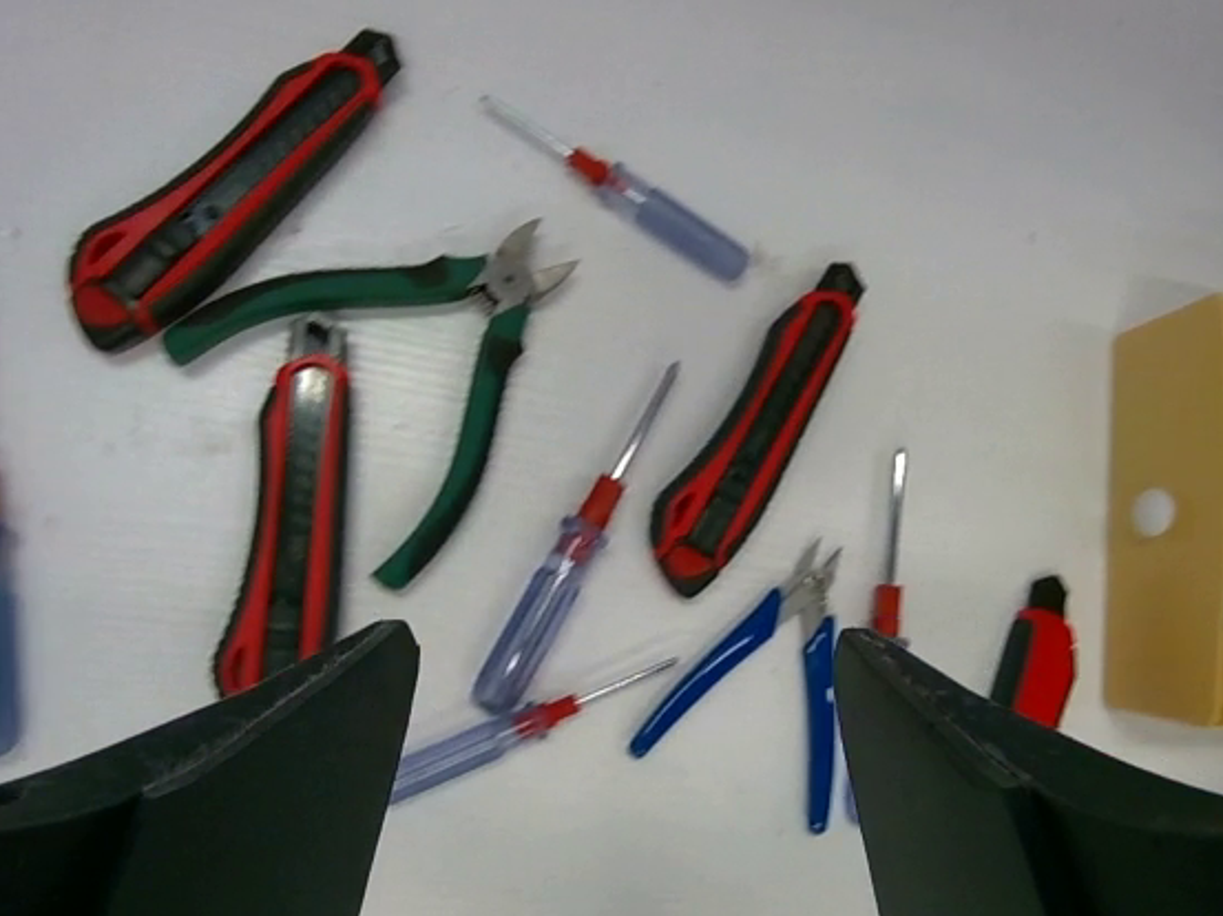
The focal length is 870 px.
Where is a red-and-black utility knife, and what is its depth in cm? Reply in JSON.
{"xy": [147, 264], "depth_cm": 30.2}
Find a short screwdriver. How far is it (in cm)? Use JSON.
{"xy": [529, 631], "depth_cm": 33.2}
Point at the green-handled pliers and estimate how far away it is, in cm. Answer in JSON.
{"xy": [500, 277], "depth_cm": 33.7}
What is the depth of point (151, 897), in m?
0.07
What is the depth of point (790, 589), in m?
0.37
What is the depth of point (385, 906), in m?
0.33
